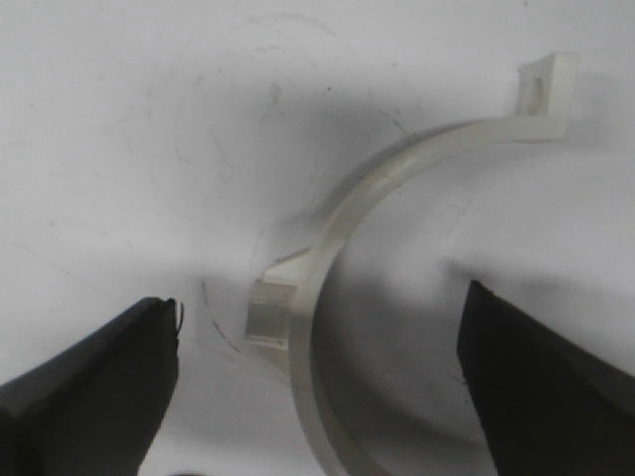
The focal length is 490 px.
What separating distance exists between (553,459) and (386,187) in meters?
0.070

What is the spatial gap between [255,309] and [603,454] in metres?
0.085

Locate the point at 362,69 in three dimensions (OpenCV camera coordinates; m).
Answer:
(0.012, -0.040, 0.133)

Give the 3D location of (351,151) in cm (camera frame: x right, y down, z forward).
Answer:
(0.9, -1.8, 13.5)

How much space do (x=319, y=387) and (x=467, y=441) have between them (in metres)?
0.047

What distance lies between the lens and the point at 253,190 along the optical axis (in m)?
0.137

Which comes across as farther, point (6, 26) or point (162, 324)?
point (6, 26)

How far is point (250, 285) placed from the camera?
139 millimetres

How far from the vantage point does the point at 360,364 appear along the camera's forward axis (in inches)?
5.53

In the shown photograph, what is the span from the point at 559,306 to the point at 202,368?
0.338ft

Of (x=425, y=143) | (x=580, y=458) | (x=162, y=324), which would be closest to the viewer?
(x=580, y=458)

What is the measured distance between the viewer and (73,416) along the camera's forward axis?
0.232 feet

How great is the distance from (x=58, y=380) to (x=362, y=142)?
9.2cm

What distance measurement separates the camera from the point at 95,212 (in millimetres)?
138

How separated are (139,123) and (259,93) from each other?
34 millimetres

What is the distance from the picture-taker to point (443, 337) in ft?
0.458

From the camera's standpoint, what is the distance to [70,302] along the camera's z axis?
0.462 feet

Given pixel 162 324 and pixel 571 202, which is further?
pixel 571 202

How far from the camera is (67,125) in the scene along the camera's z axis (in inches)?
5.36

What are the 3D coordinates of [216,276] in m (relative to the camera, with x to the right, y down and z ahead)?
(-0.029, 0.017, 0.139)

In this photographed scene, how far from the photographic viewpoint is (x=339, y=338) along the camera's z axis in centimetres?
14.0

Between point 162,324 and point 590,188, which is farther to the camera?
point 590,188

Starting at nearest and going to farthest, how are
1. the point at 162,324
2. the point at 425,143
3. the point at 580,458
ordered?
1. the point at 580,458
2. the point at 162,324
3. the point at 425,143
